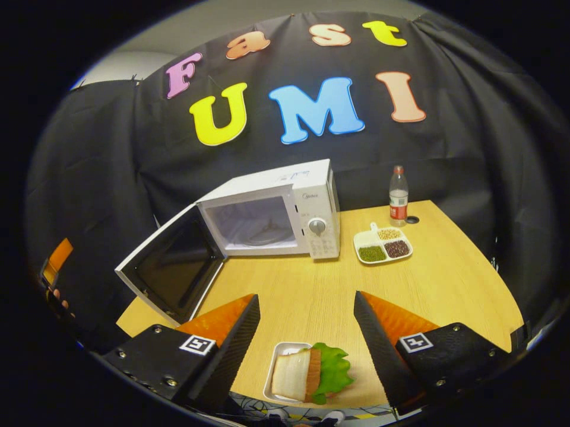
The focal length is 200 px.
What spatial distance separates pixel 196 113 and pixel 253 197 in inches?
27.09

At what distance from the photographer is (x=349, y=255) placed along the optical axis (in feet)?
1.64

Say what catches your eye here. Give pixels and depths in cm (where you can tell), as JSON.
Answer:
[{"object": "microwave", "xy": [273, 210]}, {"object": "bottle", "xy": [398, 196], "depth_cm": 51.4}, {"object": "door", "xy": [176, 267], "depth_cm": 40.1}]

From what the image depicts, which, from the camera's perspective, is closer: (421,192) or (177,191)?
(421,192)

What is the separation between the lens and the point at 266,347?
28.2cm

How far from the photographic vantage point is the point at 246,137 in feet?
2.49

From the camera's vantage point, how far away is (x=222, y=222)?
620 millimetres

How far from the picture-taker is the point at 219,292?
18.50 inches

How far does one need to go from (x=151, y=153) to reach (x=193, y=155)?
354 mm

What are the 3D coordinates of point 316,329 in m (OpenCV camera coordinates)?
(0.055, 0.259, 0.305)

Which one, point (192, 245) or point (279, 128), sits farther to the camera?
point (279, 128)

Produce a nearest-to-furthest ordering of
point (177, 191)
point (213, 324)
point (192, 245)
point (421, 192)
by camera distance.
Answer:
point (213, 324) < point (192, 245) < point (421, 192) < point (177, 191)

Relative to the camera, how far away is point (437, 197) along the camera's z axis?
2.119 ft

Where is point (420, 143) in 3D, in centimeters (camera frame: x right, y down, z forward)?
(55.5, -34.3, 59.3)

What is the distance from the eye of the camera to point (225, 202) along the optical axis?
1.653 ft

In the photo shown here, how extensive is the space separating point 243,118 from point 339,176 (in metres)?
0.51

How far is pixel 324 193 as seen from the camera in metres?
0.42

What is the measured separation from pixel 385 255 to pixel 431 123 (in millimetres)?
672
